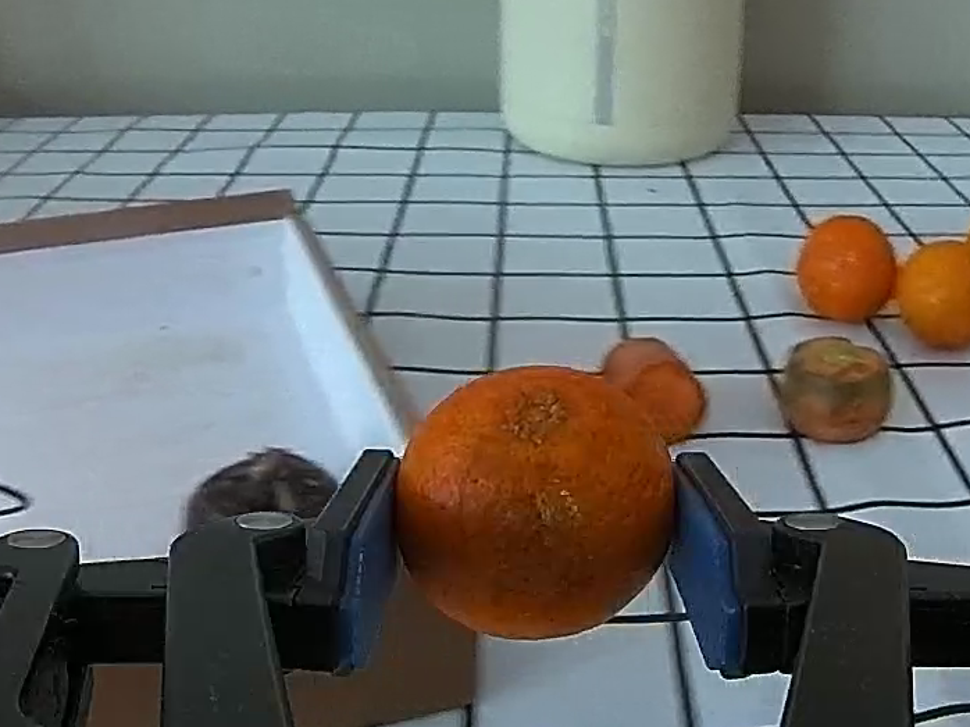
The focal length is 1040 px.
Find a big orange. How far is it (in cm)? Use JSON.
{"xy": [531, 496], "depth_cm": 12.6}
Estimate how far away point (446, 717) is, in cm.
20.7
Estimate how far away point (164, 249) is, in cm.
35.3
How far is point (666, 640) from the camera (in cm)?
23.1
